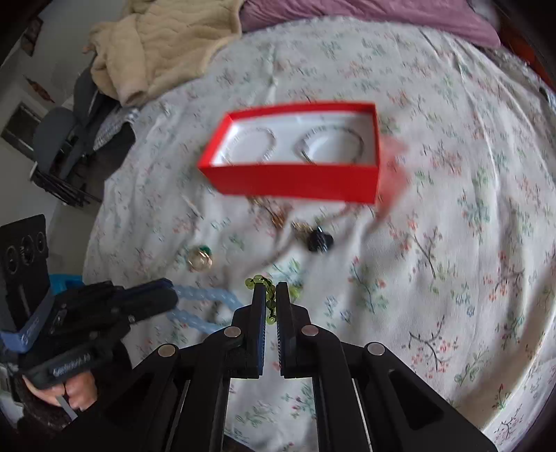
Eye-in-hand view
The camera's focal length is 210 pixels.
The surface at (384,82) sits 0.23 metres from the camera.
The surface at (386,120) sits 0.21 metres from the camera.
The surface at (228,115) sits 0.24 metres from the camera.
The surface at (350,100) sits 0.24 metres from the camera.
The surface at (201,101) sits 0.38 metres from the camera.
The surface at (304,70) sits 0.29 metres from the camera.
